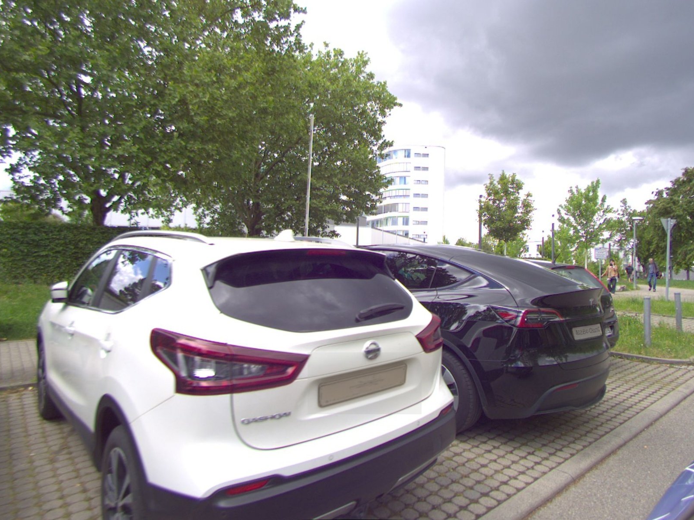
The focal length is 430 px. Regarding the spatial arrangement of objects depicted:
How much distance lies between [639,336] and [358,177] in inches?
703

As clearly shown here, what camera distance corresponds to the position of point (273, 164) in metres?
30.0

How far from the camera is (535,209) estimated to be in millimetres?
19615

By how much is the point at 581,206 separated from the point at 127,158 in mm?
24655

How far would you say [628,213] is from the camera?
57611mm

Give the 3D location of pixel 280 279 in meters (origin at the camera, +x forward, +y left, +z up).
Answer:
(2.10, 0.32, -0.09)

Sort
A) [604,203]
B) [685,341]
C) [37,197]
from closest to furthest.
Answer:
[685,341] → [37,197] → [604,203]

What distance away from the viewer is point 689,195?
35.1 m

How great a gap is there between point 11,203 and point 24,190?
2.20ft

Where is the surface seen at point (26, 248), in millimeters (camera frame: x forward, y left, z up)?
(10849, 7963, 273)

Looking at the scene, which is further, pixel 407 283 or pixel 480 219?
pixel 480 219

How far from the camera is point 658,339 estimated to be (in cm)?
703

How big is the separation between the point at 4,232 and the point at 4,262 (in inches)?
28.6

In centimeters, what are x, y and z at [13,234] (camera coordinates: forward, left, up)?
(1078, 823, 61)

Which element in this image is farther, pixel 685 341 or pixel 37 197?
pixel 37 197

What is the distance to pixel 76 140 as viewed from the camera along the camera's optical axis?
1031cm

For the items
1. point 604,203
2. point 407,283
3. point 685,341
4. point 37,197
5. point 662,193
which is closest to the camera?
point 407,283

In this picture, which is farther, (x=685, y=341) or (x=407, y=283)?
(x=685, y=341)

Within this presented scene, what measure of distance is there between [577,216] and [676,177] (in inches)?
782

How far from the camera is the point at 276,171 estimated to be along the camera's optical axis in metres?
28.5

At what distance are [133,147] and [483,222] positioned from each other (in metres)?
15.0

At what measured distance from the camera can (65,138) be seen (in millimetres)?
10894

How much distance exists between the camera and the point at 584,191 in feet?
85.4
